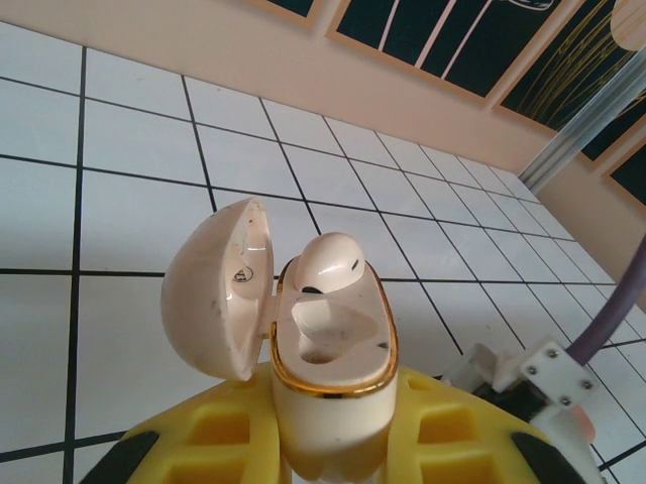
Q1. I need to know whether the seated earbud located at (328, 266) is narrow enough for fingers that open to 0.03m. Is it? Yes or no?
A1. yes

Q2. Which is it in the photo: is the charging case located at (333, 387) up or down from the seated earbud located at (328, 266)?
A2. down

